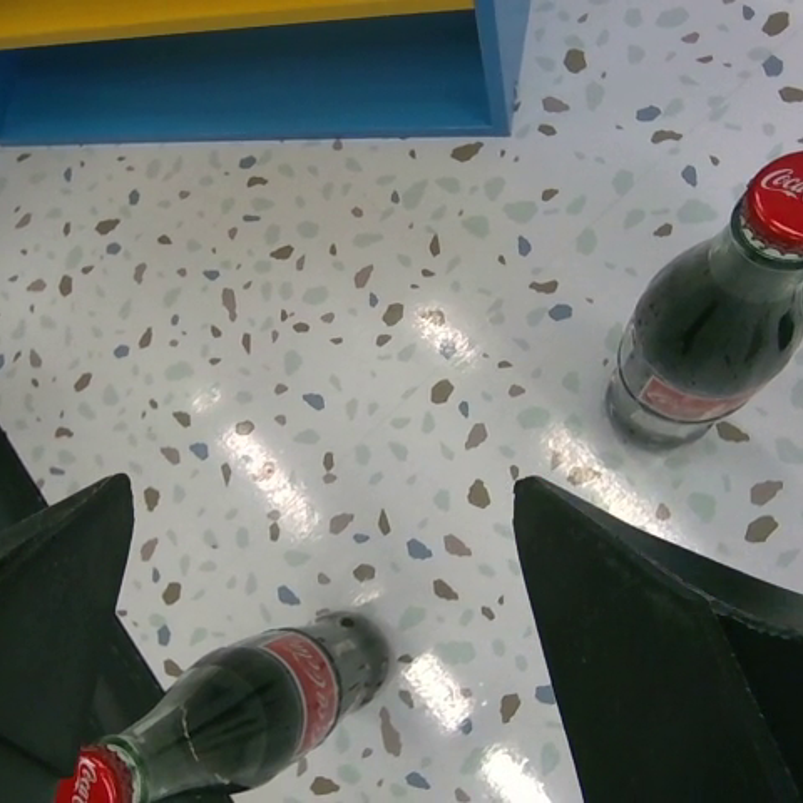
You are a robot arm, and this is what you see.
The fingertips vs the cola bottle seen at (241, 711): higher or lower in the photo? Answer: Higher
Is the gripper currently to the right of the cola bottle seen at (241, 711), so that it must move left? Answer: Yep
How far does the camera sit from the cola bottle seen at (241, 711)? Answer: Approx. 26.5 cm
